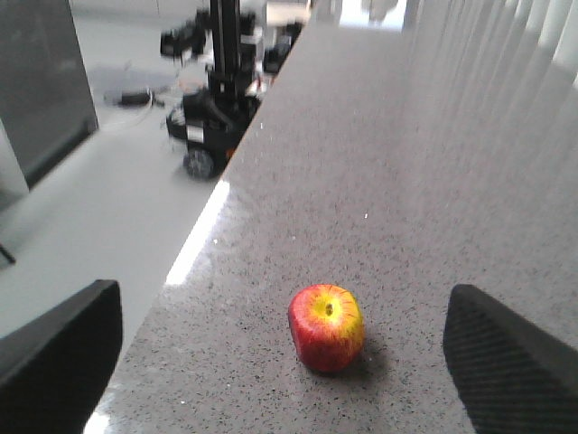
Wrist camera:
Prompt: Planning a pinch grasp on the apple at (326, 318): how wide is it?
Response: 6.5 cm

